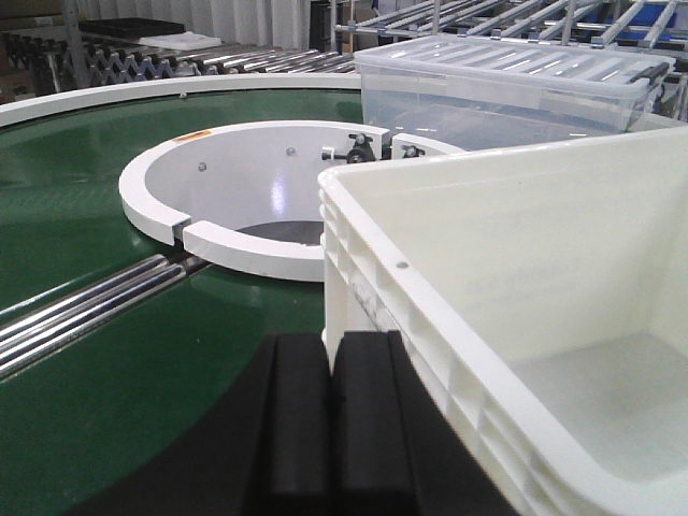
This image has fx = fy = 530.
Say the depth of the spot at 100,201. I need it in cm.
88.9 centimeters

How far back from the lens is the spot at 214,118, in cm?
134.9 centimeters

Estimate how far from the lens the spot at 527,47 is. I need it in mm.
1241 millimeters

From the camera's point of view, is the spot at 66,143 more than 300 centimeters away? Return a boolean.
false

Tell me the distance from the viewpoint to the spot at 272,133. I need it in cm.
115.6 centimeters

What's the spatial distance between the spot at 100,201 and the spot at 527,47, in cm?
98.3 centimeters

